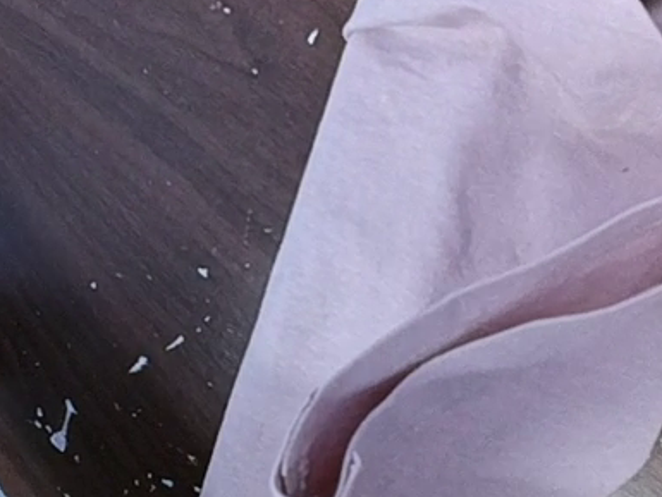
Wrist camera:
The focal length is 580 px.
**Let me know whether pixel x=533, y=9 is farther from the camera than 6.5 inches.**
No.

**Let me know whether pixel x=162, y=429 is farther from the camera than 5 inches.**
Yes.

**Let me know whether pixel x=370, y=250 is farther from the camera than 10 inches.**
No.

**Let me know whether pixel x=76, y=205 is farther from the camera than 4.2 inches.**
Yes.

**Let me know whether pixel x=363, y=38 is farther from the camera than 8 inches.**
No.

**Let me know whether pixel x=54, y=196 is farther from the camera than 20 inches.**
No.

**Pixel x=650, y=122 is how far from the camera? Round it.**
Around 4 inches.

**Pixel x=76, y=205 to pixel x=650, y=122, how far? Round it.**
Around 8 inches.

